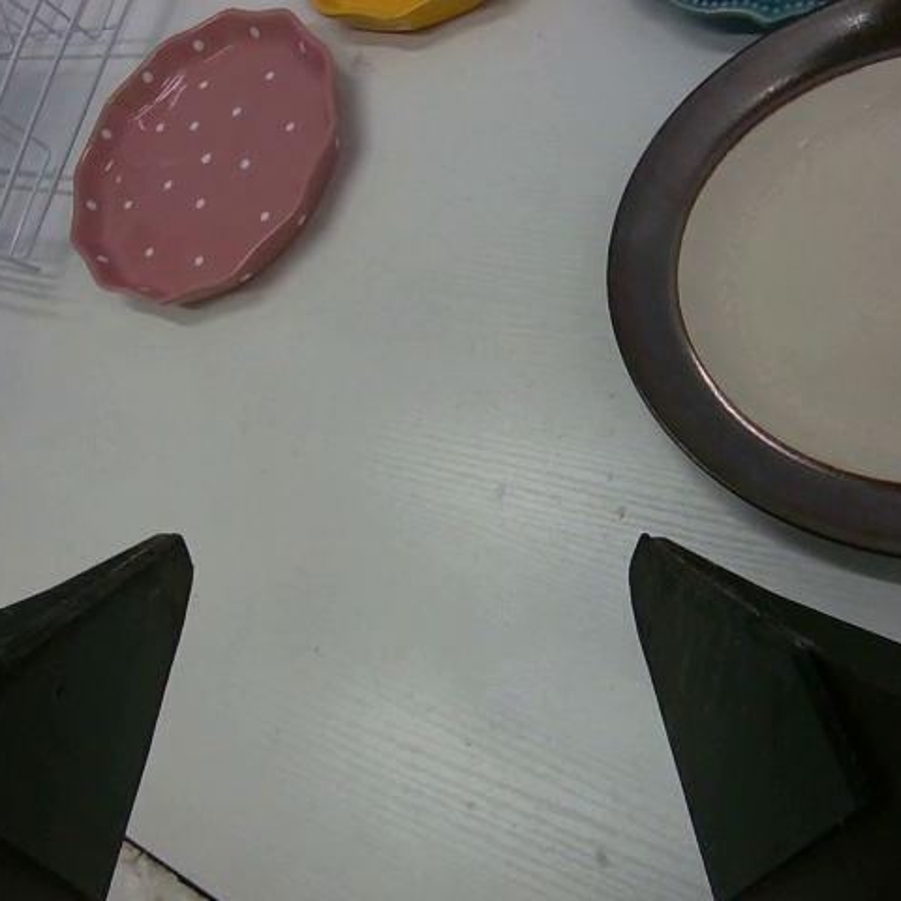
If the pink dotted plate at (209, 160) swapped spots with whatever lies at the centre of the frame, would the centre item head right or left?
Left

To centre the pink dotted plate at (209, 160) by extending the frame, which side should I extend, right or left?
Left

